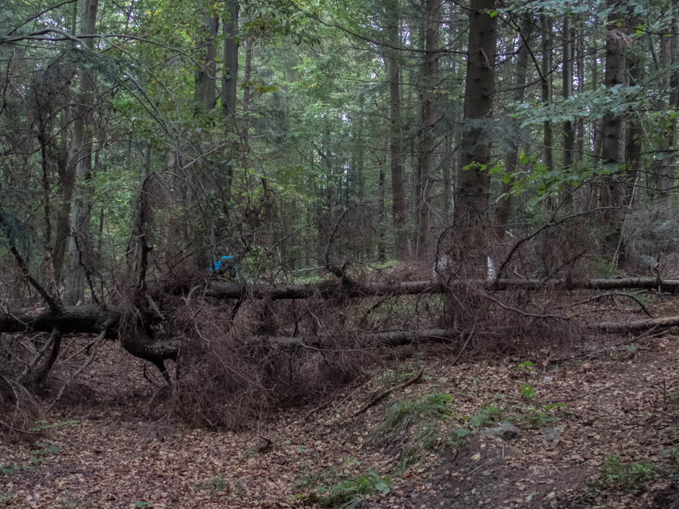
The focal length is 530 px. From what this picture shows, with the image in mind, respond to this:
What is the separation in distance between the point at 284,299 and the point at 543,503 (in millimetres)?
4615

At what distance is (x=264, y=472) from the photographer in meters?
5.06

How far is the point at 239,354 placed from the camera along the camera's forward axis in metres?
6.54

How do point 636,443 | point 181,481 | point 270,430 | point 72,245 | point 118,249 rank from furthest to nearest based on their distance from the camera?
1. point 72,245
2. point 118,249
3. point 270,430
4. point 181,481
5. point 636,443

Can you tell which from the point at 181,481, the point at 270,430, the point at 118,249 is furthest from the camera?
the point at 118,249

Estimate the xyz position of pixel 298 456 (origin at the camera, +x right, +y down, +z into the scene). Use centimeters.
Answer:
(-42, 206, 539)

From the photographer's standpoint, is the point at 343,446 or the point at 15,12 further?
the point at 15,12

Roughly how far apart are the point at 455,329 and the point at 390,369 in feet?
3.58

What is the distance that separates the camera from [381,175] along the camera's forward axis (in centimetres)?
2398

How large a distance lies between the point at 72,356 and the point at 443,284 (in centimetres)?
528

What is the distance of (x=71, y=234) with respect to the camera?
7078 millimetres

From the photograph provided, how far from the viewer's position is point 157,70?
10.2 metres

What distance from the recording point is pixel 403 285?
7.36m

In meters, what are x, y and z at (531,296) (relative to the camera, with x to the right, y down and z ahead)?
(2.50, 0.54, 6.93)

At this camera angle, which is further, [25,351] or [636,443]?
[25,351]

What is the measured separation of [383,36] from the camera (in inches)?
559

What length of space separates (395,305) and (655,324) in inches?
130

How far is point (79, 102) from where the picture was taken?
277 inches

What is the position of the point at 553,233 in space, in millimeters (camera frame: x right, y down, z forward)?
(2747, -273, 6826)

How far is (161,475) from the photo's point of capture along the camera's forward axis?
4.95m

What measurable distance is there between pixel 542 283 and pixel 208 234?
4497 mm

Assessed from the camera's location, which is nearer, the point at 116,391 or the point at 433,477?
the point at 433,477

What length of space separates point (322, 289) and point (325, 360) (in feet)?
3.27
